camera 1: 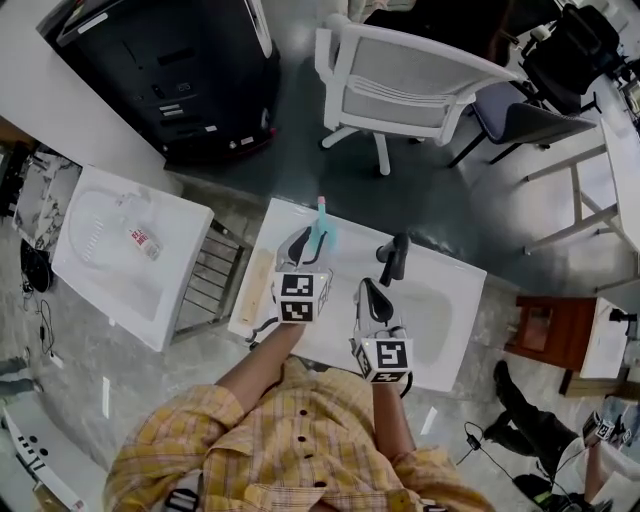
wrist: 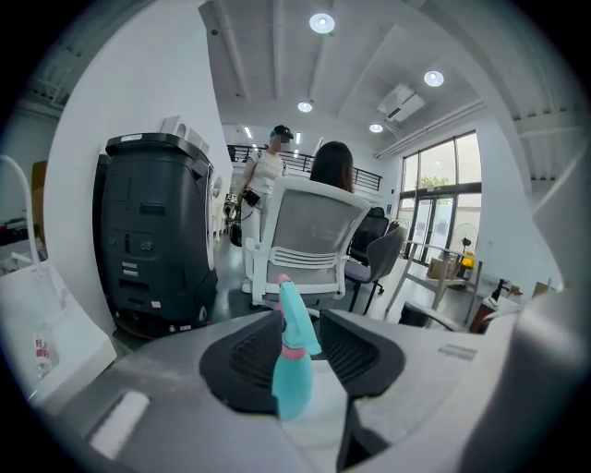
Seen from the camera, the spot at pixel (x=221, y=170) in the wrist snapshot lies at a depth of 2.98 metres.
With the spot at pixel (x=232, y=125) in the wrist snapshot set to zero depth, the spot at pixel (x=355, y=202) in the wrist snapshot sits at -3.77 metres.
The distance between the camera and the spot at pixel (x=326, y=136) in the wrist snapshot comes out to 4.58 metres.
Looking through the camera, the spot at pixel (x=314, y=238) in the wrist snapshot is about 0.58 metres away.
